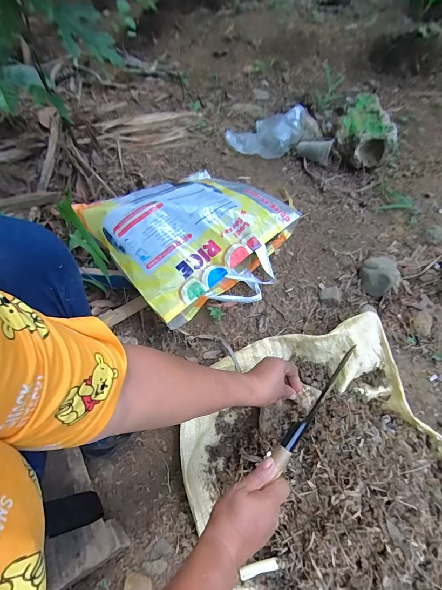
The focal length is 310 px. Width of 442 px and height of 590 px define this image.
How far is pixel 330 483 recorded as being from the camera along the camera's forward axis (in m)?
0.445

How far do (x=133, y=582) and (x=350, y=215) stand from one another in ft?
3.046

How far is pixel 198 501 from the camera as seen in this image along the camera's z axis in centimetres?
49.1

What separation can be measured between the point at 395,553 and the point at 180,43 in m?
1.908

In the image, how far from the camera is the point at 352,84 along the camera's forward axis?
128.2 centimetres

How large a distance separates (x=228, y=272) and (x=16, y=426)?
0.501 metres

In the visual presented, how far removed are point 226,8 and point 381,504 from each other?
214.4 centimetres

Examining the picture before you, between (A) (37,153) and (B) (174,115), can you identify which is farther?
(B) (174,115)

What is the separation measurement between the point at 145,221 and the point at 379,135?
70.4 cm

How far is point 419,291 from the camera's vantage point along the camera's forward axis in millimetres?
729

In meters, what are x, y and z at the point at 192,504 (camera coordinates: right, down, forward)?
(-0.047, 0.340, 0.487)

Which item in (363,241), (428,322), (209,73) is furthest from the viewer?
(209,73)

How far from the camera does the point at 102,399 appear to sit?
262 mm

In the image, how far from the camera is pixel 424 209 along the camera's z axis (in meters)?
0.890

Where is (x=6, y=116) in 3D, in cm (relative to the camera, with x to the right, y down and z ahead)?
(-70.1, -57.9, 99.8)

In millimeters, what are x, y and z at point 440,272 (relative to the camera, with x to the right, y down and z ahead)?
(523, -52, 761)

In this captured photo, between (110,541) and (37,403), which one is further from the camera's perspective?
(110,541)

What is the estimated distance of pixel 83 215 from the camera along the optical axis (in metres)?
0.686

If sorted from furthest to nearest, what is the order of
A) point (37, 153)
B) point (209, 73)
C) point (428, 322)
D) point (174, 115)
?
point (209, 73) → point (174, 115) → point (37, 153) → point (428, 322)

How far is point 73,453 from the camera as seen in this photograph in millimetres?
458

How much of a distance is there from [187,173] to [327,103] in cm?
63.3

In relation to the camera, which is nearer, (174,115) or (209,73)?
(174,115)

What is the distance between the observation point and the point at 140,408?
309mm
